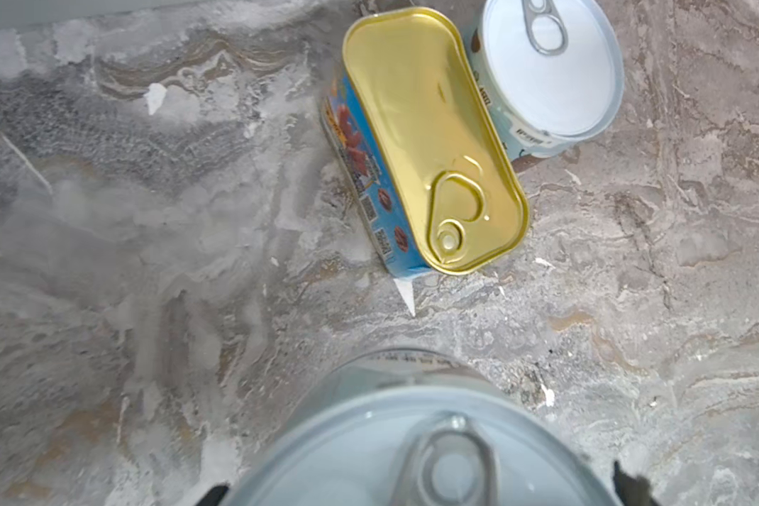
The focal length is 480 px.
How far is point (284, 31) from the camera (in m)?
0.22
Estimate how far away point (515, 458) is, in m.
0.08
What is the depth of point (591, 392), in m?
0.26
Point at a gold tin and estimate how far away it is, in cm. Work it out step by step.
Pixel: (440, 147)
Opposite edges: (387, 12), (486, 262)
Size in the image = √((486 − 387)² + (262 − 12)²) = 269 px
True size ≈ 10.2 cm
Distance from the camera = focal length × true size ÷ size in the image = 480 × 10.2 ÷ 269 = 18.2 cm
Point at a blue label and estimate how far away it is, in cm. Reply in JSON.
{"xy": [345, 118], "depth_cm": 19.8}
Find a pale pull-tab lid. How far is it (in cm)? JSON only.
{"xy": [544, 27], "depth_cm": 21.0}
